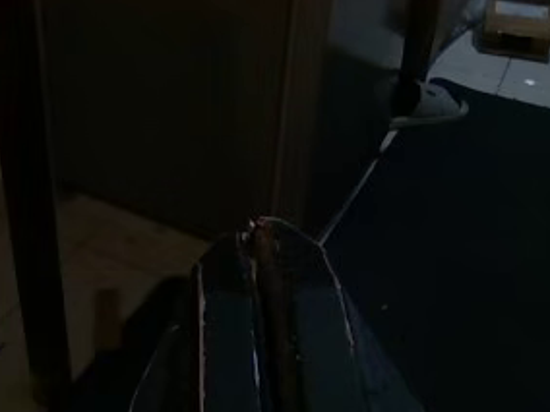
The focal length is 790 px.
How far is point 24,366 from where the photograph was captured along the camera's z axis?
121.3cm

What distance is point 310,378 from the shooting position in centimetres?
7.4

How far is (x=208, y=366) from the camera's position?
0.259 ft

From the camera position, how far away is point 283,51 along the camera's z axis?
3.903 feet

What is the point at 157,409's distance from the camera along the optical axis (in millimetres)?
75

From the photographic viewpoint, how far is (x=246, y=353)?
0.270 ft

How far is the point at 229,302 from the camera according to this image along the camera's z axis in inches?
3.45
